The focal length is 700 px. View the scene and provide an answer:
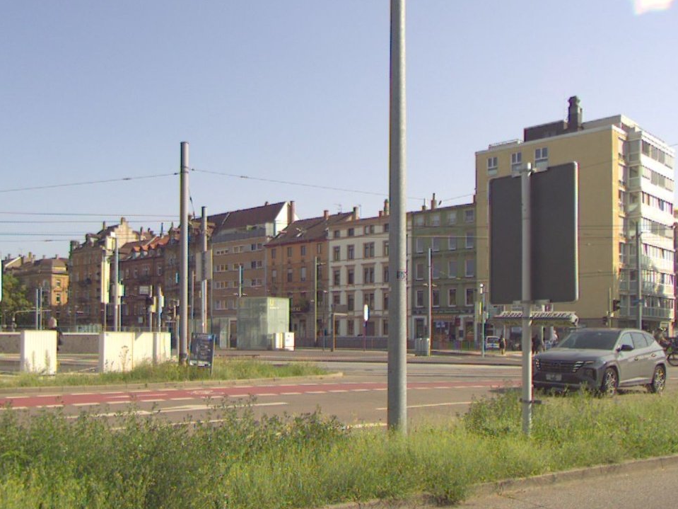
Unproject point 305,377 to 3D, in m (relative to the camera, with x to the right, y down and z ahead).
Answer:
(-0.95, 3.22, 18.77)

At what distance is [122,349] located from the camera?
58.9 ft

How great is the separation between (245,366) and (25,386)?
19.7ft

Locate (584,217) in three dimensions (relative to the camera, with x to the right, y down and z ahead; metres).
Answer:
(25.99, -3.55, 79.46)

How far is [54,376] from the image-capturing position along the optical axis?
50.9ft

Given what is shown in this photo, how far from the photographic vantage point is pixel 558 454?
711 centimetres

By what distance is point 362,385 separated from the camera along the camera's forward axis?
54.8 ft

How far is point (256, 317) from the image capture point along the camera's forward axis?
56.3m

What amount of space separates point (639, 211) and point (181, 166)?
2770 inches

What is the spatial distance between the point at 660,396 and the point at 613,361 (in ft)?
21.7

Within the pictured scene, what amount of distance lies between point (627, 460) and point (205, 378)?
11.9 meters

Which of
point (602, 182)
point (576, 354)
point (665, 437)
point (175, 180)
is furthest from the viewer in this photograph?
point (602, 182)

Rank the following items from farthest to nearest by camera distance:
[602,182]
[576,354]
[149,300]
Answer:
[602,182] → [149,300] → [576,354]

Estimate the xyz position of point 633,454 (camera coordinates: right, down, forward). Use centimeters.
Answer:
(300, 198, 746)

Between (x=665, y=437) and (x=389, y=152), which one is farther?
(x=665, y=437)

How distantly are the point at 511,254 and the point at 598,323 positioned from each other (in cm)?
7344

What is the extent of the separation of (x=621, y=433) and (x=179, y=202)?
16.5 metres

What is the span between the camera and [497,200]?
9.36 meters

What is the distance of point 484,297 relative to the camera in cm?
946

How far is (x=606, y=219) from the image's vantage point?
78.1 metres

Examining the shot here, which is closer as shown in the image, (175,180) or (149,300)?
(175,180)

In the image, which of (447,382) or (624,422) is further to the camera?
(447,382)

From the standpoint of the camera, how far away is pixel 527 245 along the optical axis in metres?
9.01
